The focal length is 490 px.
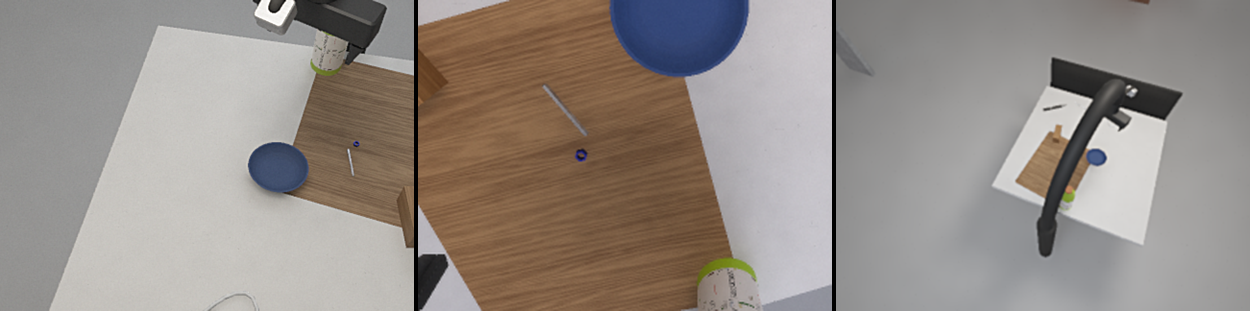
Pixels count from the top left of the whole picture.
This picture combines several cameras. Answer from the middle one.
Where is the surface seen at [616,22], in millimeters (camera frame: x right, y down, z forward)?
(-6, -100, 377)

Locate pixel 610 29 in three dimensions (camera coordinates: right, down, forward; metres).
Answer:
(-0.011, -0.101, 0.400)

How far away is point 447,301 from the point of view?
55.5 cm

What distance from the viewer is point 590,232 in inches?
19.49

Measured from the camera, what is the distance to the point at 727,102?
418 mm

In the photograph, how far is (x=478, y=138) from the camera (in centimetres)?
45.8

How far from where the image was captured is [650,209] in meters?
0.476

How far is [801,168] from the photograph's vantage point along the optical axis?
0.439 m

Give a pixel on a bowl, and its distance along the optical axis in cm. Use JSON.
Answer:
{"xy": [679, 5], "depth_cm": 38.1}

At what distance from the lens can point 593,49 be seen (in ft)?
1.342

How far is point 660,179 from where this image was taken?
1.508 ft
